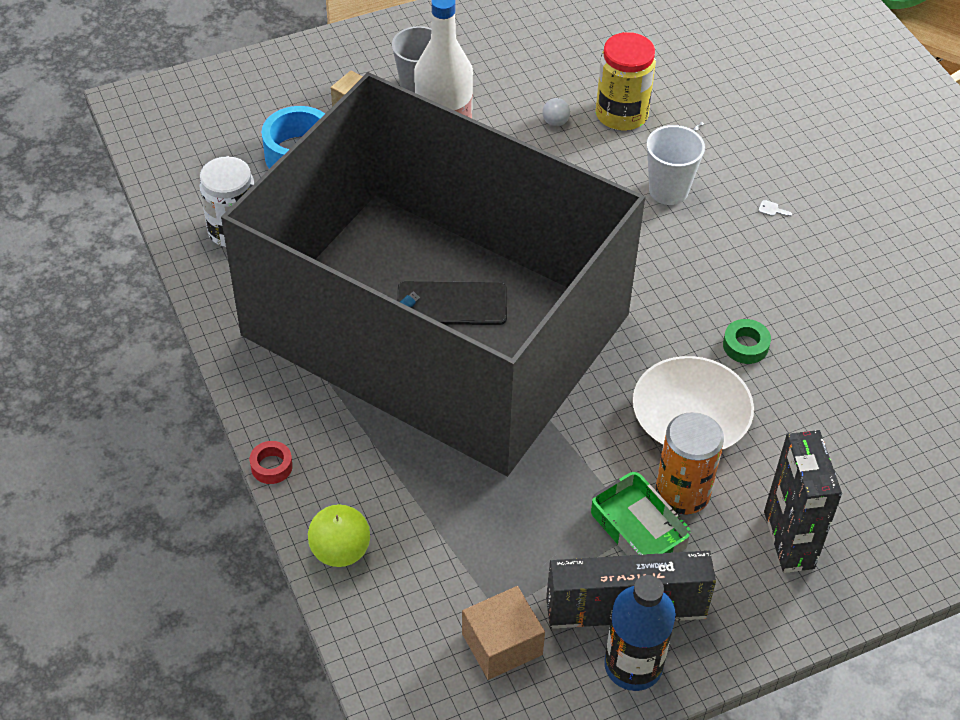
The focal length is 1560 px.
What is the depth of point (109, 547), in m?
2.701
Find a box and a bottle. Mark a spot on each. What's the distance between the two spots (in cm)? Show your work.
Box: at (503, 632), depth ≈ 168.1 cm
Bottle: at (639, 635), depth ≈ 160.8 cm
Difference across the image ≈ 13.9 cm
Depth difference = 168.1 − 160.8 = 7.3 cm
Straight-line distance = √(difference across the image² + depth difference²) = √(13.9² + 7.3²) = 15.7 cm
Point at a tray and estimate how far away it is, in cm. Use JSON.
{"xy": [639, 517], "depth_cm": 183.4}
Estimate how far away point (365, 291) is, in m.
1.761
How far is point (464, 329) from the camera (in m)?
2.005
